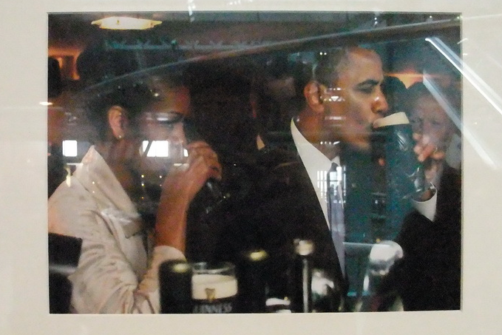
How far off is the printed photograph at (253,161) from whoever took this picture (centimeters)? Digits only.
46.2
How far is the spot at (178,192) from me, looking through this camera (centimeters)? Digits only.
46.0
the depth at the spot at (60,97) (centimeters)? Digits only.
46.0
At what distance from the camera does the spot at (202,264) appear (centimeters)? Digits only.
46.1
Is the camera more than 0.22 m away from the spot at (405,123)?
yes
